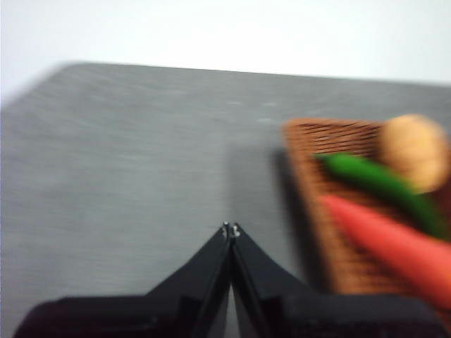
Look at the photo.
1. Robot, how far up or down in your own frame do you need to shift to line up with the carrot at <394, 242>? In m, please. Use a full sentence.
Viewed through the wrist-mounted camera, the carrot at <394, 242> is displaced vertically from the gripper's boresight by 0.076 m down.
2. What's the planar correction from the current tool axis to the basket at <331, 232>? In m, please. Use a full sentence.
In the tool frame, pointing the fingers straight at the basket at <331, 232> calls for a shift of 0.072 m right and 0.050 m down.
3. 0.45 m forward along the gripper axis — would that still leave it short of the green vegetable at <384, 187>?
no
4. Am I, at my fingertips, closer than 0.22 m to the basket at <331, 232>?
yes
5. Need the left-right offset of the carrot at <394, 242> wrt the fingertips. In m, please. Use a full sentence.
The side offset from the fingertips to the carrot at <394, 242> works out to 0.133 m right.
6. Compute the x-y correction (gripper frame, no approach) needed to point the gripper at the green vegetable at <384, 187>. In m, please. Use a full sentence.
Aligning the claw with the green vegetable at <384, 187> in gripper coordinates takes 0.161 m right and 0.064 m down.
